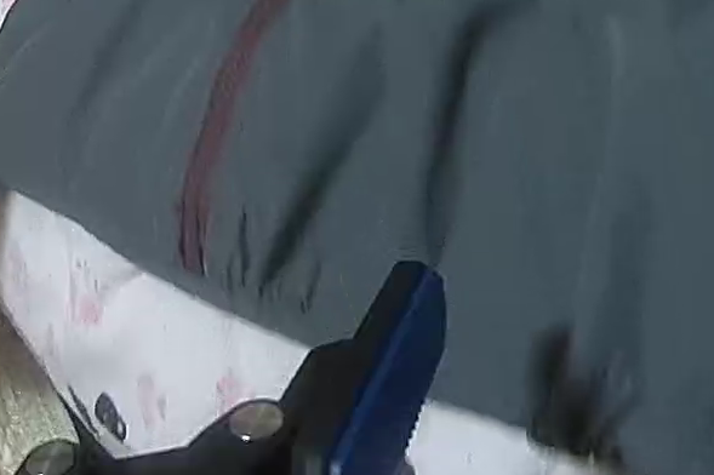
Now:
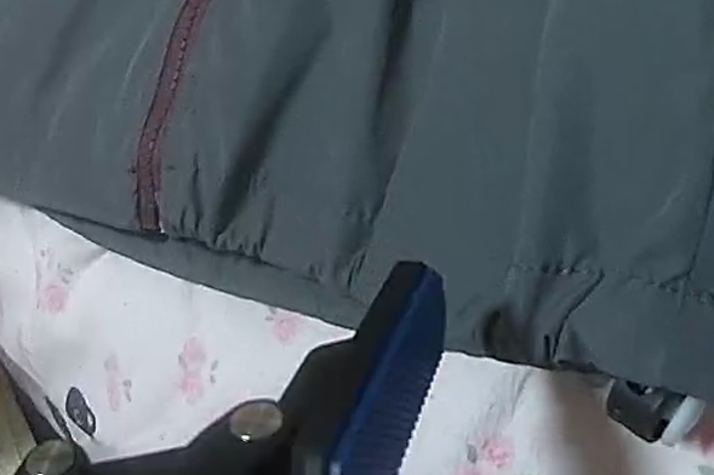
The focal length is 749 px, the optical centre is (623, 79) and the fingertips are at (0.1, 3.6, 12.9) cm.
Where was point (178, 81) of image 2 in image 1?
[226, 121]
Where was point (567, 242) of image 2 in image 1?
[616, 353]
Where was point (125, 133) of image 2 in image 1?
[169, 165]
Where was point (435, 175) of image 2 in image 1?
[484, 258]
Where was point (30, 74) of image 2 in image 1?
[69, 84]
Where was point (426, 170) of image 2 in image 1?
[476, 253]
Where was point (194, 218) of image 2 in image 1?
[241, 268]
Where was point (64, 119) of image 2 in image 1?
[105, 138]
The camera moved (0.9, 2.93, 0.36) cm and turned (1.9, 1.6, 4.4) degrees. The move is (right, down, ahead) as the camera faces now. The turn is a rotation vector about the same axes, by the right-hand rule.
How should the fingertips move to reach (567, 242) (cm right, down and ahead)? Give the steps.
In image 1: (616, 353)
Lens distortion: too large to triangulate
Depth by eye ≈ 13.1 cm
Right of the camera = (x - centre x) * depth / focal length = (567 - 623) * 13.1 / 749 = -1.0 cm
Down from the camera = (y - centre y) * depth / focal length = (242 - 79) * 13.1 / 749 = 2.9 cm
Offset = (right, down, depth) - fingertips = (-1.0, 2.9, 13.1) - (0.1, 3.6, 12.9) = (-1.1, -0.7, 0.2) cm
Would the fingertips close on that exact spot? yes
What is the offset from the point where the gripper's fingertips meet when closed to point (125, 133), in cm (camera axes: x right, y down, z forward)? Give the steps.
In image 1: (169, 165)
Lens distortion: too large to triangulate
Depth by eye ≈ 19.7 cm
Right of the camera ≈ -15.7 cm
Down from the camera ≈ 1.7 cm
Offset = (right, down, depth) - fingertips = (-15.7, 1.7, 19.7) - (0.1, 3.6, 12.9) = (-15.8, -1.9, 6.8) cm
Would the fingertips close on that exact spot? no
